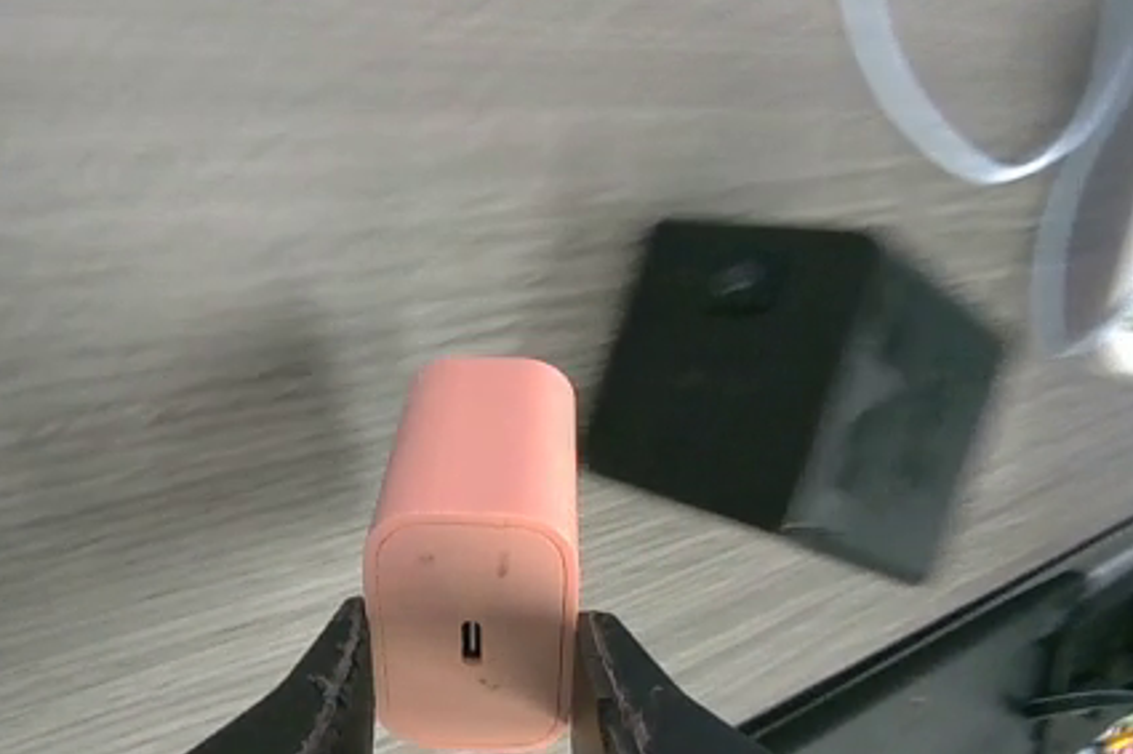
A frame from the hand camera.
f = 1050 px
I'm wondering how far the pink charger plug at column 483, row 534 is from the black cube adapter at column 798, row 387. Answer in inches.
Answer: 3.5 inches
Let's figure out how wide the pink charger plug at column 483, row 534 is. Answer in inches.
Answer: 1.0 inches
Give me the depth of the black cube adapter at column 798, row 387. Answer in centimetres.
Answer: 19.1 centimetres
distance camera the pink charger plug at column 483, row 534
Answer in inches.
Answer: 5.0 inches
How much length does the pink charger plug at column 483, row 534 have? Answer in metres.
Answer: 0.059 metres
